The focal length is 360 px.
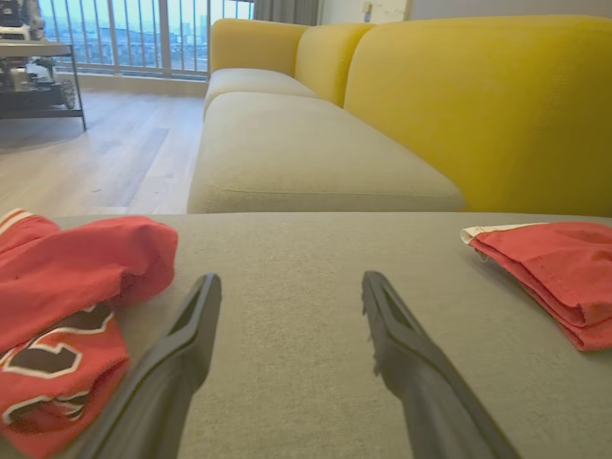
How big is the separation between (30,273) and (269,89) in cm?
165.9

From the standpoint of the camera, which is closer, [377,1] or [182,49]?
[377,1]

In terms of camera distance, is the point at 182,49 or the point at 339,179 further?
the point at 182,49

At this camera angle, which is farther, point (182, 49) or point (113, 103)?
point (182, 49)

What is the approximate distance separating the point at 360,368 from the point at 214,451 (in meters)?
0.110

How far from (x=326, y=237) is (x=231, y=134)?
580 millimetres

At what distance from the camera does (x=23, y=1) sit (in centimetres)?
218.6

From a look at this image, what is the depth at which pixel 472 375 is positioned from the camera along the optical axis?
254 millimetres

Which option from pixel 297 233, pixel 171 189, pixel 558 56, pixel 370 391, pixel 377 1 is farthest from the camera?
pixel 377 1

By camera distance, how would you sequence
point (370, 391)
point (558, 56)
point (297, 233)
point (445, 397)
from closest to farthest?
1. point (445, 397)
2. point (370, 391)
3. point (297, 233)
4. point (558, 56)

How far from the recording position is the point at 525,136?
0.698 metres

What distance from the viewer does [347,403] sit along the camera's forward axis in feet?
0.735

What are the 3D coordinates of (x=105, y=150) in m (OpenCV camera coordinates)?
(-1.044, -0.412, 1.837)

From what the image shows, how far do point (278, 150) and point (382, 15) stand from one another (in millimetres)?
1696

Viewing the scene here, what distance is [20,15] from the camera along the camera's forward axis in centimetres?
219.1

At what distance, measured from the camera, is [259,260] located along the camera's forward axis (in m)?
0.357

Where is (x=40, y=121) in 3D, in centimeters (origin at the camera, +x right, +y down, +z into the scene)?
(-167.8, -69.0, 220.0)

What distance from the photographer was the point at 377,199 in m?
0.708

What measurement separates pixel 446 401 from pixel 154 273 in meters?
0.247

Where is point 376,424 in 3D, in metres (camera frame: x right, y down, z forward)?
(0.044, 0.120, 0.214)

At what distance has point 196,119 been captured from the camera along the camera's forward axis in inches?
105.01

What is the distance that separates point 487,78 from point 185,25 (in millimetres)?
3585

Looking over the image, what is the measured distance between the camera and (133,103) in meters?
2.977
